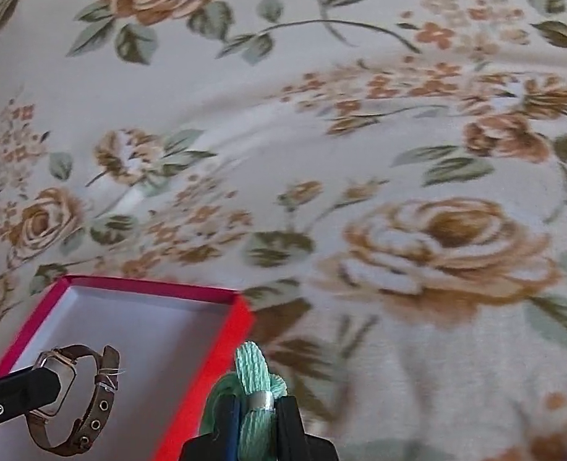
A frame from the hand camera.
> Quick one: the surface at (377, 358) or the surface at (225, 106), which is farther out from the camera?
The surface at (225, 106)
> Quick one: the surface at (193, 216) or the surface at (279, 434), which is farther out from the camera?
The surface at (193, 216)
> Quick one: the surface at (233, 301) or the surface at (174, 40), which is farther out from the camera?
The surface at (174, 40)
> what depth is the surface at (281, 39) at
15.4 inches
